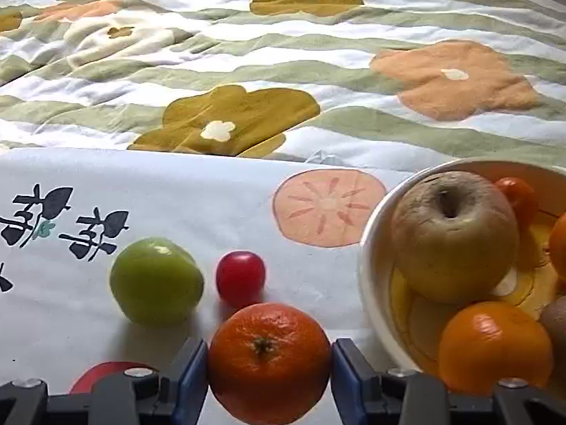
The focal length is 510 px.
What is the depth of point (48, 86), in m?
0.99
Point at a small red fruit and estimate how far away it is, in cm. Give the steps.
Pixel: (242, 273)
Edge pixels: (215, 279), (264, 279)
Apparent size = 264 - 215 = 49 px
True size ~ 2.9 cm
Distance = focal length * true size / apparent size = 510 * 2.9 / 49 = 30.2 cm
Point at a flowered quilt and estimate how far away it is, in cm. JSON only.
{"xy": [356, 68], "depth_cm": 86.5}
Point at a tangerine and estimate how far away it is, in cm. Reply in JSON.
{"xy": [268, 363], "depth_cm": 12.8}
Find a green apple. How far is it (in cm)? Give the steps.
Pixel: (154, 276)
Edge pixels: (132, 242), (179, 320)
Apparent size = sqrt((179 - 132)**2 + (320 - 242)**2) = 91 px
True size ~ 5.2 cm
Distance = focal length * true size / apparent size = 510 * 5.2 / 91 = 29.1 cm
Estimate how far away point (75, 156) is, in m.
0.45
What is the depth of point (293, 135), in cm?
71.5
